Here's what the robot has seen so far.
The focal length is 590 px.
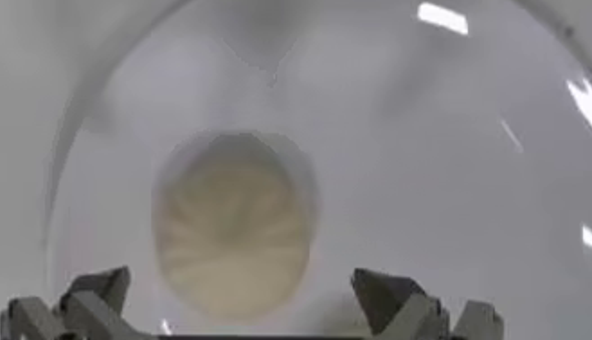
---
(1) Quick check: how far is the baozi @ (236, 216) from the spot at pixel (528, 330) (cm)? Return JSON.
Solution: {"value_cm": 17.6}
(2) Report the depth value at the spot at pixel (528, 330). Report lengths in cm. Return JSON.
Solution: {"value_cm": 35.3}
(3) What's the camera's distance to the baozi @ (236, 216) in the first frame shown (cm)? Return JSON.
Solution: {"value_cm": 32.1}
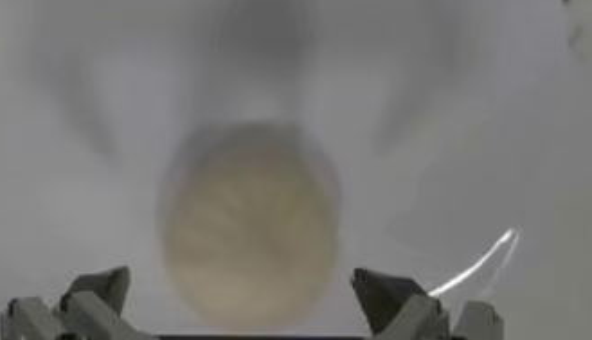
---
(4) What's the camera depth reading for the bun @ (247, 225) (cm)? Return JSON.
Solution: {"value_cm": 29.1}
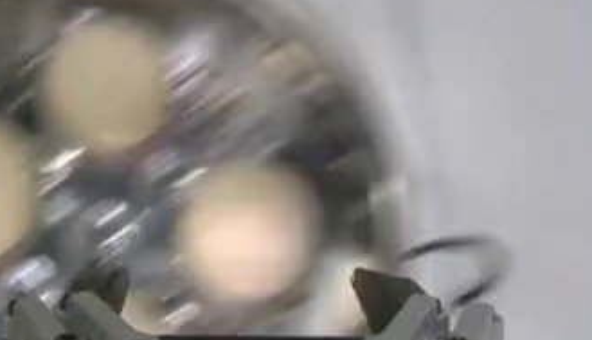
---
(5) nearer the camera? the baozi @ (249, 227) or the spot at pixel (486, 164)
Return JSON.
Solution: {"value": "baozi @ (249, 227)"}
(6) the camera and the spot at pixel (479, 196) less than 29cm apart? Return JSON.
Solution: {"value": false}
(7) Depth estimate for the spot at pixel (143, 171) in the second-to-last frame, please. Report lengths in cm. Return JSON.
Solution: {"value_cm": 27.7}
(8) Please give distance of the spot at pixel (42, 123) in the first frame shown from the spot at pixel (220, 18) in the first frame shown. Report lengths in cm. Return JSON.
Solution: {"value_cm": 11.1}
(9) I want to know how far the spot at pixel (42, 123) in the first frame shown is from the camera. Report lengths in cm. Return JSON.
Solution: {"value_cm": 30.2}
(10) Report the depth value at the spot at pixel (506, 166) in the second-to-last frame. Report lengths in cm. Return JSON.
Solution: {"value_cm": 31.0}
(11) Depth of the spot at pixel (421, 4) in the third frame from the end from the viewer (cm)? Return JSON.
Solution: {"value_cm": 31.3}
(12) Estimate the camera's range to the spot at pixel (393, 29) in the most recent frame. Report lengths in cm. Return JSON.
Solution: {"value_cm": 64.2}
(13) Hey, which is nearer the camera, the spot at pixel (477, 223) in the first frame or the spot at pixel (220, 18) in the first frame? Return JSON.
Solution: {"value": "spot at pixel (220, 18) in the first frame"}
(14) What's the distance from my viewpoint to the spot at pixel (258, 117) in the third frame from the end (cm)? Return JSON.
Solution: {"value_cm": 31.9}
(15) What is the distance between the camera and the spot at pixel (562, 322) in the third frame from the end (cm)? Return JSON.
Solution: {"value_cm": 35.2}
